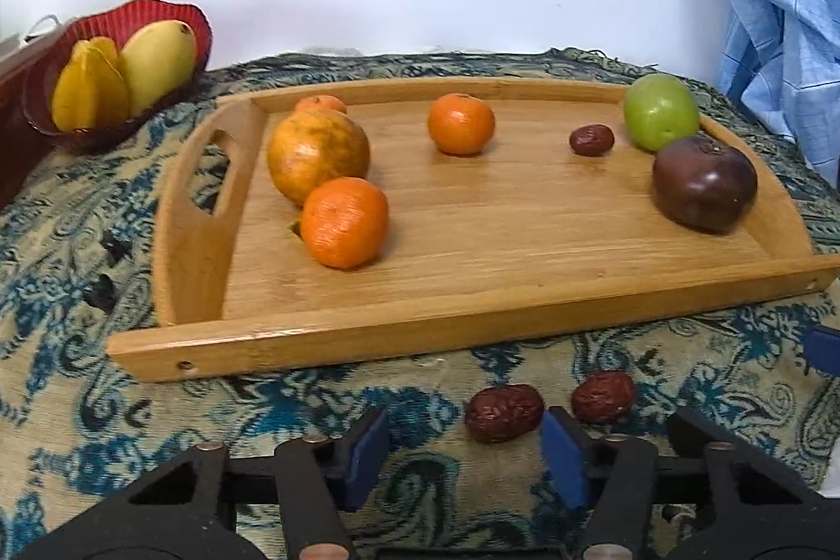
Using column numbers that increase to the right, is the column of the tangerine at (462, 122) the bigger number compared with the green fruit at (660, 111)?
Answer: no
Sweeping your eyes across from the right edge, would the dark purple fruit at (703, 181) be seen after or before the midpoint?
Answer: before
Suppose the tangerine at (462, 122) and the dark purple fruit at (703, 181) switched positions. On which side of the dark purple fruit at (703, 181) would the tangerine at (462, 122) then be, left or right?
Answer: right
